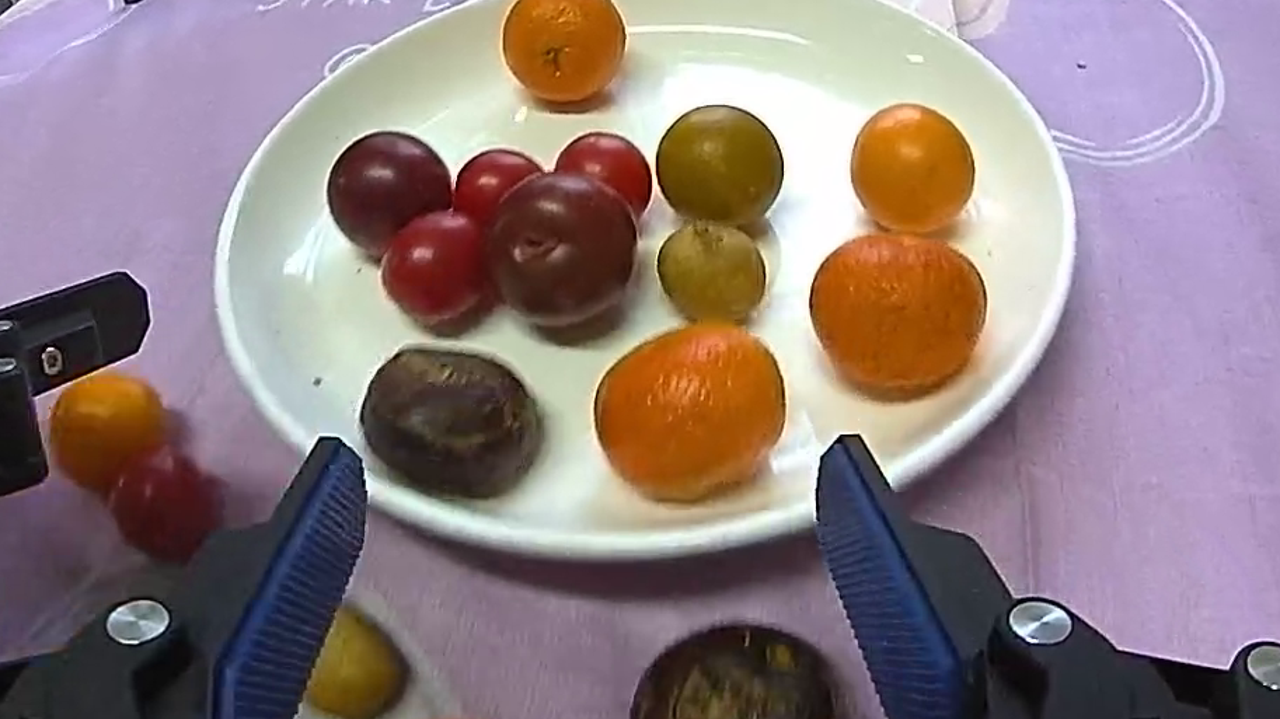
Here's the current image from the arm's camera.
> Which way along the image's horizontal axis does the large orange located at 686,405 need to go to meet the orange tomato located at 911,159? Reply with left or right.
right
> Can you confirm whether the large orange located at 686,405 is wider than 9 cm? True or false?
false
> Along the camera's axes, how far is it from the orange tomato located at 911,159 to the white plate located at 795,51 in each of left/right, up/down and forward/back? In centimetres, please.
left 1.4; up 4.8; forward 8.5
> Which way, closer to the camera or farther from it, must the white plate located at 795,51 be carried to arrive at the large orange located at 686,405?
closer
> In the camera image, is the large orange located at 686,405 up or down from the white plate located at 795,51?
down
